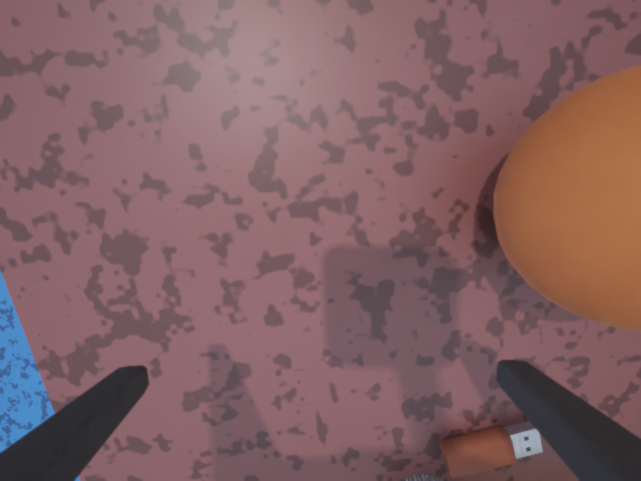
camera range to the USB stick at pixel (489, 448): 127 mm
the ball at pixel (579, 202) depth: 66 mm
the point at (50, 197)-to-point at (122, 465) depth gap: 22 mm
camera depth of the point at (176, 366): 127 mm
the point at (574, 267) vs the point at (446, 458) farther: the point at (446, 458)
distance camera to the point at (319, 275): 120 mm
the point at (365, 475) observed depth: 138 mm
